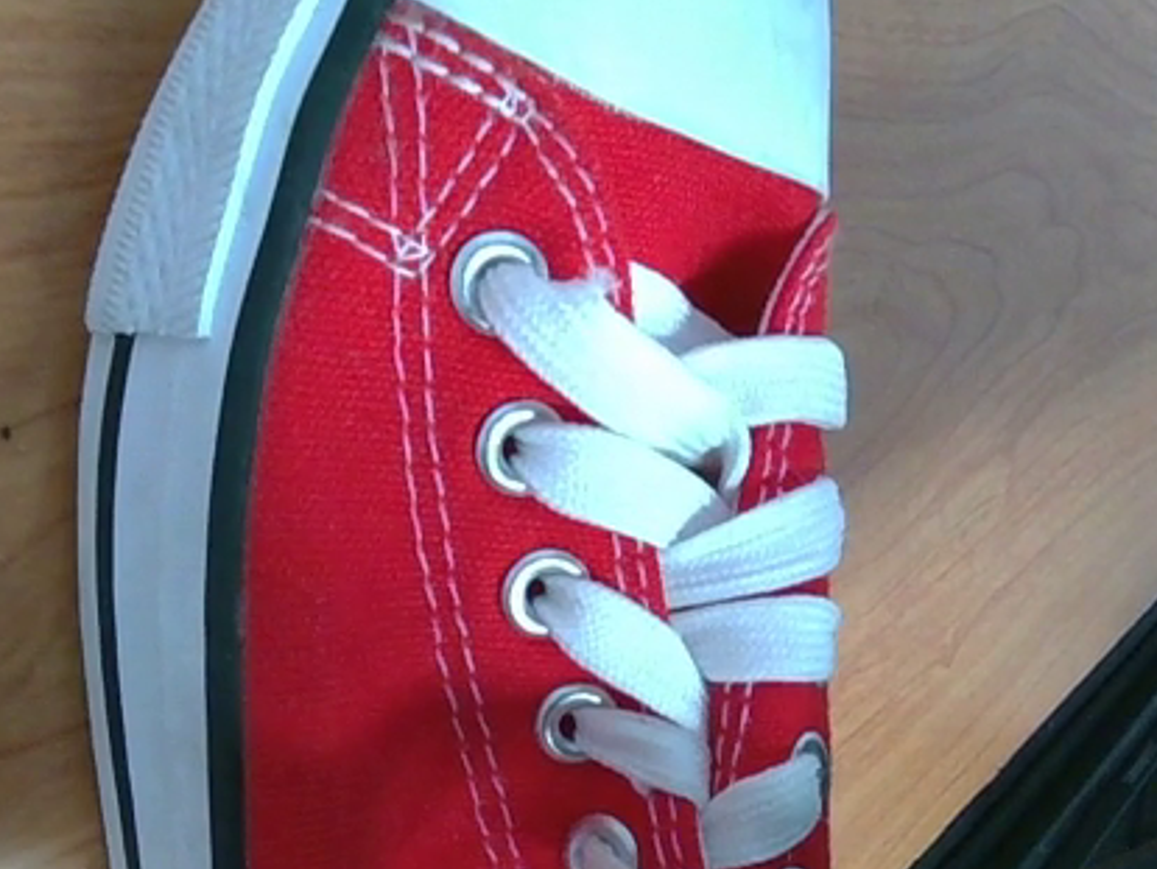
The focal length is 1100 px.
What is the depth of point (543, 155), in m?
0.105
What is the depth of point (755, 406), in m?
0.124
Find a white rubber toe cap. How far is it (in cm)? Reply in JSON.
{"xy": [686, 15], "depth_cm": 11.3}
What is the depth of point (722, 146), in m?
0.121
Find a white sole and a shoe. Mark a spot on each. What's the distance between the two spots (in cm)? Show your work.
White sole: at (213, 146), depth ≈ 9.9 cm
Shoe: at (462, 532), depth ≈ 11.4 cm
Gap in the image plane ≈ 4.0 cm
Depth gap = 11.4 - 9.9 = 1.5 cm
Distance = √(gap in the image plane² + depth gap²) = √(4.0² + 1.5²) = 4.3 cm
